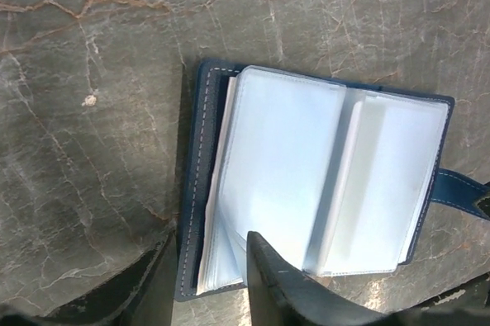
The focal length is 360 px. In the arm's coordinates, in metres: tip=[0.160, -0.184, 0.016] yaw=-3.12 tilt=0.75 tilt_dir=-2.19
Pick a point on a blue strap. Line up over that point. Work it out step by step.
Blue strap: at (458, 191)
Where the gripper would land: (204, 236)
Offset right in the image ≈ 0.153 m
Offset up in the image ≈ 0.003 m
Image right, in the arm's axes = (cos(yaw), sin(yaw)) = (cos(-3.12), sin(-3.12)) = (-1.000, -0.022)
Image up, in the arm's axes = (-sin(yaw), cos(yaw)) = (0.022, -1.000)
Move = offset right * image right + offset up * image up = 0.153 * (-1.000, -0.022) + 0.003 * (0.022, -1.000) = (-0.153, -0.006) m
Target = tip + move = (0.160, -0.184) + (-0.153, -0.006) = (0.007, -0.190) m
Distance to move = sqrt((-0.153)^2 + (-0.006)^2) = 0.153 m
Lined up already (within 0.02 m)? 0.153 >= 0.02, so no
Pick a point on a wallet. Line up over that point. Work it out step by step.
Wallet: at (315, 172)
Where the gripper would land: (204, 236)
Offset right in the image ≈ 0.055 m
Offset up in the image ≈ 0.022 m
Image right, in the arm's axes = (cos(yaw), sin(yaw)) = (cos(-3.12), sin(-3.12)) = (-1.000, -0.022)
Image up, in the arm's axes = (-sin(yaw), cos(yaw)) = (0.022, -1.000)
Move = offset right * image right + offset up * image up = 0.055 * (-1.000, -0.022) + 0.022 * (0.022, -1.000) = (-0.055, -0.023) m
Target = tip + move = (0.160, -0.184) + (-0.055, -0.023) = (0.105, -0.207) m
Distance to move = sqrt((-0.055)^2 + (-0.023)^2) = 0.060 m
Lined up already (within 0.02 m)? 0.060 >= 0.02, so no
